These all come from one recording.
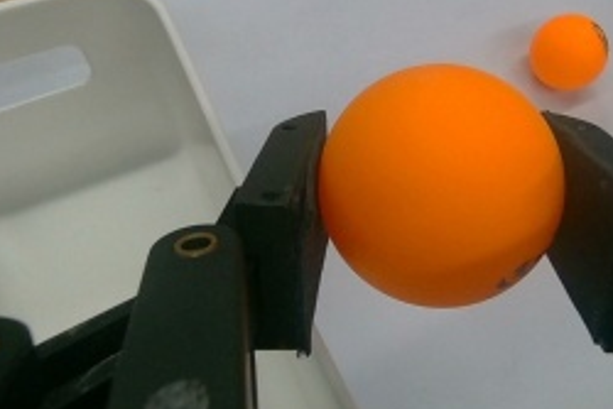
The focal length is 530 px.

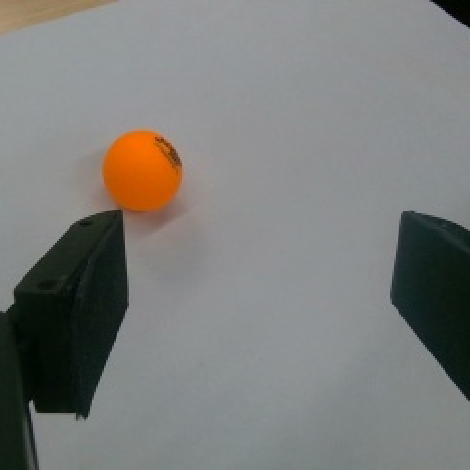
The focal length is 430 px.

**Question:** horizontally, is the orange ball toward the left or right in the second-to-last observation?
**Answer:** right

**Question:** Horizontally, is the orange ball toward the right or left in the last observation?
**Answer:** left

